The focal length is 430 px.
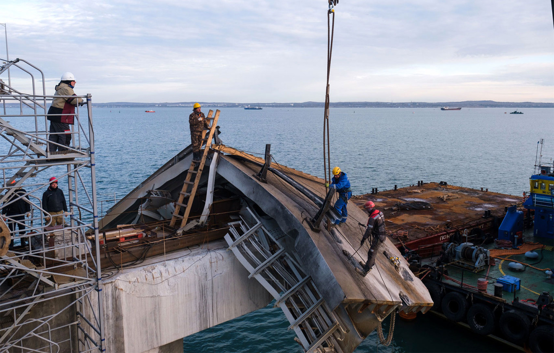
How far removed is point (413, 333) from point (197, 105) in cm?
1379

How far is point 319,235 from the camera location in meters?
12.4

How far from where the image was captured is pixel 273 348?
1742 cm

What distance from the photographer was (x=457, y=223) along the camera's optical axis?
81.1ft

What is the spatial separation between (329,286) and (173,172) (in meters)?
8.65

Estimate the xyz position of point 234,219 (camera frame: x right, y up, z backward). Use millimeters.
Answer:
(-1530, -1552, -15578)

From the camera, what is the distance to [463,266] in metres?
20.7

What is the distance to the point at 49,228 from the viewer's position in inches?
449

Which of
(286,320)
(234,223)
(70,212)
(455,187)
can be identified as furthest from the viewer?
(455,187)

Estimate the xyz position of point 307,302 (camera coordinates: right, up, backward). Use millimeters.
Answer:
(861, -3560, -12180)

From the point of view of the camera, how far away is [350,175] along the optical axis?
52094 millimetres

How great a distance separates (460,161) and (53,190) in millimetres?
68006

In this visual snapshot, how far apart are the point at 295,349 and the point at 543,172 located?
714 inches

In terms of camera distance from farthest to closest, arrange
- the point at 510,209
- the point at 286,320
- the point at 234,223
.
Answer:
the point at 510,209 → the point at 286,320 → the point at 234,223

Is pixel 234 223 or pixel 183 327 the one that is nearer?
pixel 183 327

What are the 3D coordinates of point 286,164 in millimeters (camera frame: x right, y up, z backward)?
(1330, 1697, -59625)

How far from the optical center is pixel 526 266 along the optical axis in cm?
2084

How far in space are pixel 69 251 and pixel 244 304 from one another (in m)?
5.44

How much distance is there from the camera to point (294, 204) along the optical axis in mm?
13555

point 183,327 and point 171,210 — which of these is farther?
point 171,210

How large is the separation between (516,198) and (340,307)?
25790 mm

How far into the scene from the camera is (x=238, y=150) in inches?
637
